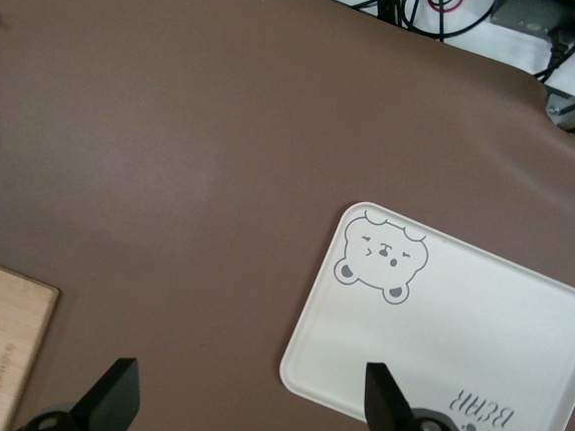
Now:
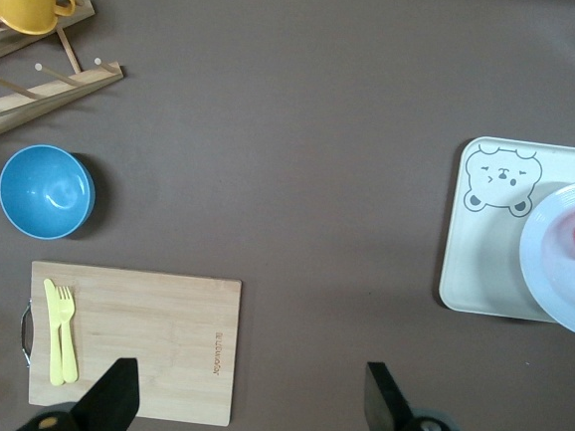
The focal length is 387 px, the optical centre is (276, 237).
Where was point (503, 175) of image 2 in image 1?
[384, 252]
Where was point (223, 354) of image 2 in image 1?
[8, 372]
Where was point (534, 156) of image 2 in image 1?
[422, 240]
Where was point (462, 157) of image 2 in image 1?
[342, 218]
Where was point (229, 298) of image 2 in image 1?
[35, 306]
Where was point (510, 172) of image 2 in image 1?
[393, 251]
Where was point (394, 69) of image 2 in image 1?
[293, 103]
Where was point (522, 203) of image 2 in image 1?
[398, 289]
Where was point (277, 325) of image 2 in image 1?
[85, 354]
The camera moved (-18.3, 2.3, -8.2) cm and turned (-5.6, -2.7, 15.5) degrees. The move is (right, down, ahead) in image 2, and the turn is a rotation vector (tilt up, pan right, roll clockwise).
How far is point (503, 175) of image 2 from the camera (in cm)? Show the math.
Match in image 1: (384, 252)
Lens distortion: small
With the camera's turn undone = (384, 252) rotated by (5.6, 2.7, -15.5) degrees = (399, 182)
Disparity in x = 399 - 503 = -104 px
Pixels from centre = 399 - 276 = 123 px
Depth = (focal length * move right - pixels from centre * move ahead) / disparity = (387 * (-18.3) - 123 * (-8.2)) / (-104) = (-7082.1 - (-1008.6)) / (-104) = -6073.5 / (-104) = 58.4 cm
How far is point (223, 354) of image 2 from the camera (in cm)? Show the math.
Match in image 1: (8, 372)
Lens distortion: small
With the camera's turn undone = (8, 372) rotated by (5.6, 2.7, -15.5) degrees = (80, 388)
Disparity in x = 80 - 223 = -143 px
Pixels from centre = 80 - 276 = -196 px
Depth = (focal length * move right - pixels from centre * move ahead) / disparity = (387 * (-18.3) - (-196) * (-8.2)) / (-143) = (-7082.1 - 1607.2) / (-143) = -8689.3 / (-143) = 60.8 cm
